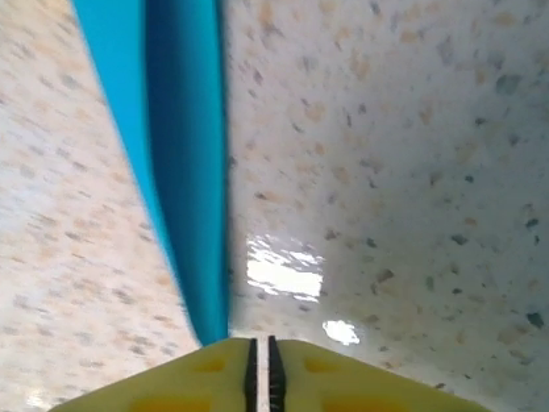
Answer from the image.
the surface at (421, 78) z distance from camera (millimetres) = 87
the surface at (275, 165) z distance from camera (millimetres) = 104
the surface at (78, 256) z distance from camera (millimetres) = 137
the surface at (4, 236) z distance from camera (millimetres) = 150
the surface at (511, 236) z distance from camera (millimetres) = 88
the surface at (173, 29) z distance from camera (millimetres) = 105
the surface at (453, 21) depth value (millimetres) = 82
